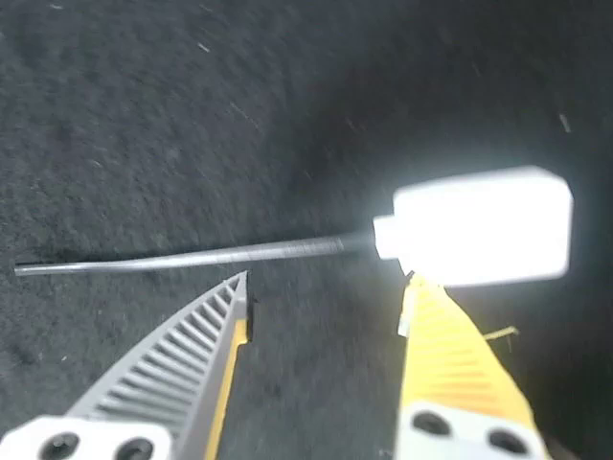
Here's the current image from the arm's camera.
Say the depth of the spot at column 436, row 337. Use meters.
Around 0.097 meters.

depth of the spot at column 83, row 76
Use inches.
Around 5.8 inches.

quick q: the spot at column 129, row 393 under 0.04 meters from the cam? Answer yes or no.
No.

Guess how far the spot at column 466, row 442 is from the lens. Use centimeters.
Around 6.9 centimeters.

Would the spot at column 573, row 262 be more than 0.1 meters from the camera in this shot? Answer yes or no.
Yes.

